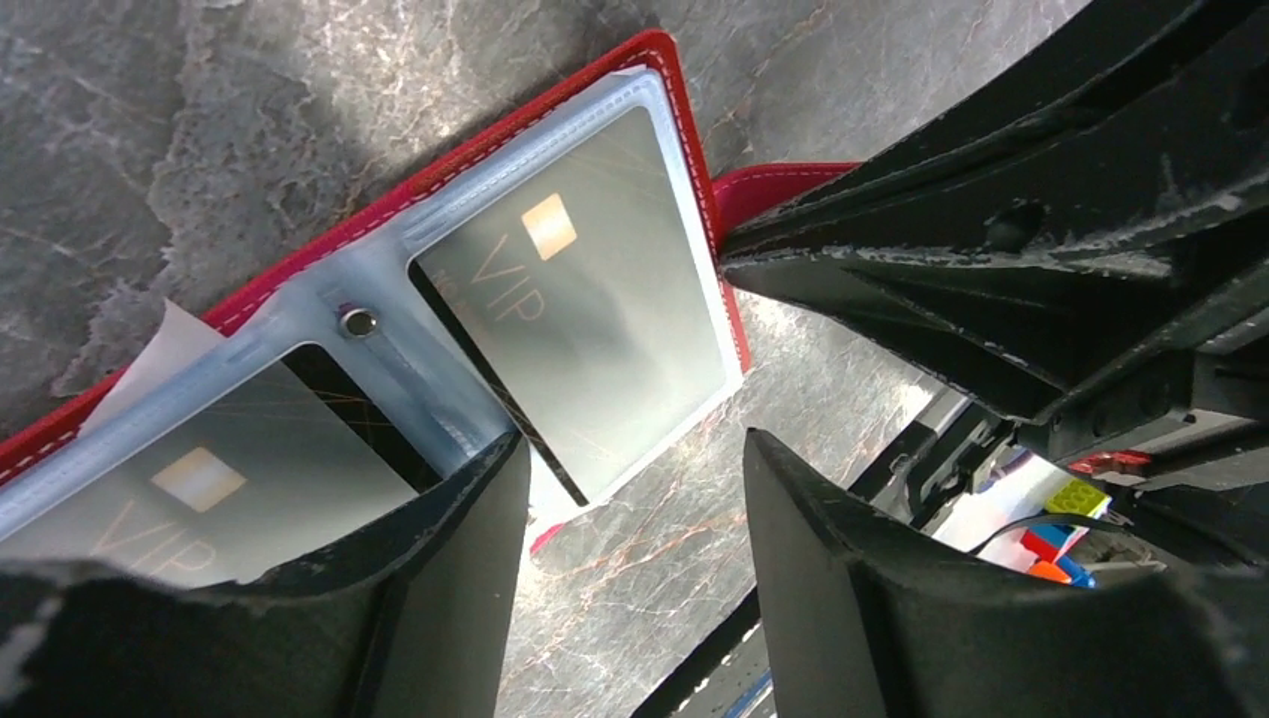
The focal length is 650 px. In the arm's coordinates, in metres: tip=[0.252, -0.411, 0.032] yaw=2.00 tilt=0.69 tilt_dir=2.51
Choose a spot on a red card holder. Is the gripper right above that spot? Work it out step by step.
Red card holder: pixel (754, 187)
Spot straight below the gripper: (608, 417)
Error right in the image ≈ 0.046 m
Error up in the image ≈ 0.047 m
Image right, in the arm's axes = (cos(yaw), sin(yaw)) = (cos(2.00), sin(2.00)) = (-0.416, 0.909)
Image up, in the arm's axes = (-sin(yaw), cos(yaw)) = (-0.909, -0.416)
Move = error right × image right + error up × image up = 0.046 × (-0.416, 0.909) + 0.047 × (-0.909, -0.416) = (-0.062, 0.022) m
Goal = tip + move = (0.252, -0.411) + (-0.062, 0.022) = (0.190, -0.389) m
Distance to move = √((-0.062)² + 0.022²) = 0.066 m
Lined up (within 0.02 m)? 0.066 ≥ 0.02, so no
